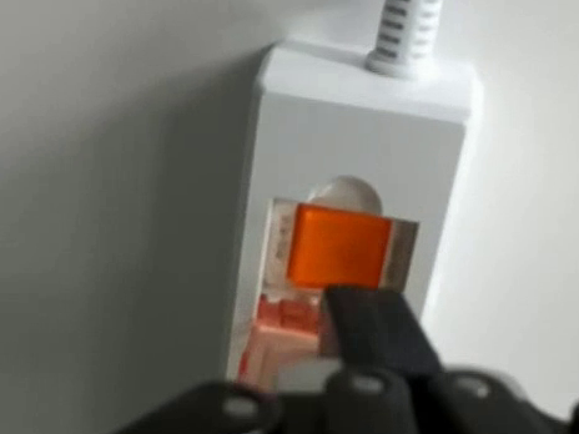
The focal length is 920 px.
Operator: Give me the range from the camera to the surface at (544, 35). No need to be exact.
Robot: 225 millimeters.
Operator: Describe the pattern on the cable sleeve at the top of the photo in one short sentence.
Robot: It has rows of short, dark horizontal slots.
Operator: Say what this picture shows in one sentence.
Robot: A black gripper reaches in from the bottom towards a white casing with a cable at its top and a bright orange rectangular piece in a recess, on a pale surface.
Operator: Estimate the distance between the camera and the strip seen at (353, 132). No need to be exact.
Robot: 200 millimeters.
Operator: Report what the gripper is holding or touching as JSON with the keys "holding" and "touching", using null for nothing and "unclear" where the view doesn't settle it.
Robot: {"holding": null, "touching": "unclear"}
